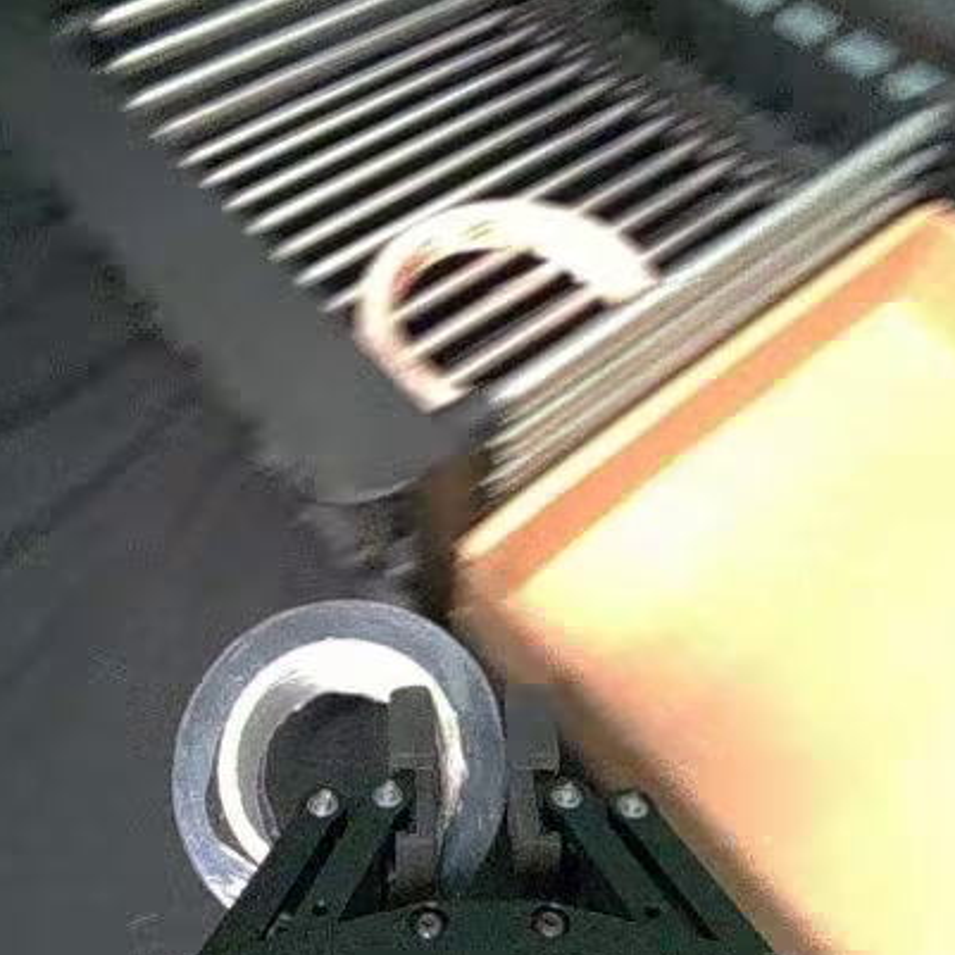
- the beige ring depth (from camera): 312 mm
